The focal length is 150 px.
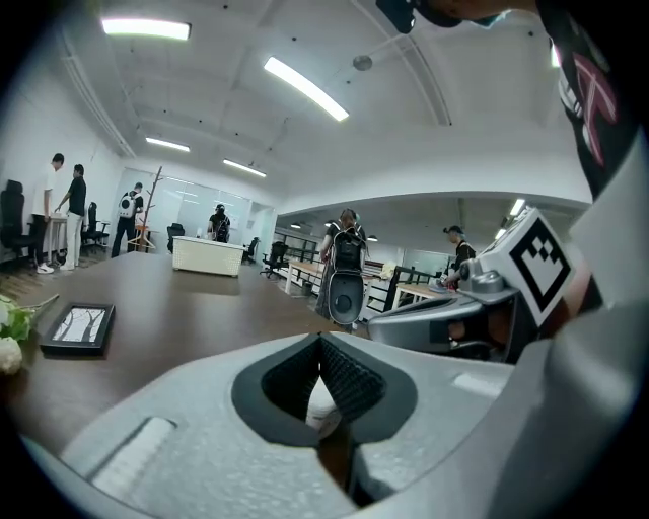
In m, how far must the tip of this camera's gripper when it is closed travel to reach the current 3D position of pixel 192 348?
0.256

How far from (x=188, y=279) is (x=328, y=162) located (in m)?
4.055

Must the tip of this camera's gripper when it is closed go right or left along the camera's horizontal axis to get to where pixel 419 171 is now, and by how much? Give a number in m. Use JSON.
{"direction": "right", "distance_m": 1.483}

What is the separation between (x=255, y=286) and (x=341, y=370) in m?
0.636

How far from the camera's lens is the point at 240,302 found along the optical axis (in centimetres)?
43.0

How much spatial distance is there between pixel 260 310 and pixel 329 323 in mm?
201

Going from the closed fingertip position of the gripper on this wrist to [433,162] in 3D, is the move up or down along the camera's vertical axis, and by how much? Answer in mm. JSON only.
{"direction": "up", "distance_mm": 1467}

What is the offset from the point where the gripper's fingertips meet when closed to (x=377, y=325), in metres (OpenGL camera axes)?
(0.044, -0.011, -0.022)

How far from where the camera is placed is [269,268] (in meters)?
4.479

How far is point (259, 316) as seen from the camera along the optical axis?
37.1cm

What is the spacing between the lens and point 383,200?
2486 millimetres

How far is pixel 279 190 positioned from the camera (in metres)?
5.138

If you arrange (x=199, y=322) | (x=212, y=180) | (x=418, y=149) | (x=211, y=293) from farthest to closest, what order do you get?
(x=212, y=180) → (x=418, y=149) → (x=211, y=293) → (x=199, y=322)

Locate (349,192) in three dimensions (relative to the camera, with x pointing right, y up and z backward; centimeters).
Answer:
(56.3, 134.8, -298.4)

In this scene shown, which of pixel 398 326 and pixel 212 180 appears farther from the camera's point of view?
pixel 212 180

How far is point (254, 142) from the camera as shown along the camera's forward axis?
135.78 inches

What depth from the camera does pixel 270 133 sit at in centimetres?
307.7

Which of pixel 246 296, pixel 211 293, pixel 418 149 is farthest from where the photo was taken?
pixel 418 149

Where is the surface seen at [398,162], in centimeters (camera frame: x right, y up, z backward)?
(129.1, 161.3, -220.3)

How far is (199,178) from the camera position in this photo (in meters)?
3.492

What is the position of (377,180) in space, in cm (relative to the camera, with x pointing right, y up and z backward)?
(99.9, 137.4, -248.9)

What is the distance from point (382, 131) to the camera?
92.11 inches

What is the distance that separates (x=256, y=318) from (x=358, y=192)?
2.966m

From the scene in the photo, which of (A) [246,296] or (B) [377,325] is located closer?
(B) [377,325]

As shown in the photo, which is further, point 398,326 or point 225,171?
point 225,171

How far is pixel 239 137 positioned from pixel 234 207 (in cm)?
209.4

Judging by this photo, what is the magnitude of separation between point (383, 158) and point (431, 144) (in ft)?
2.838
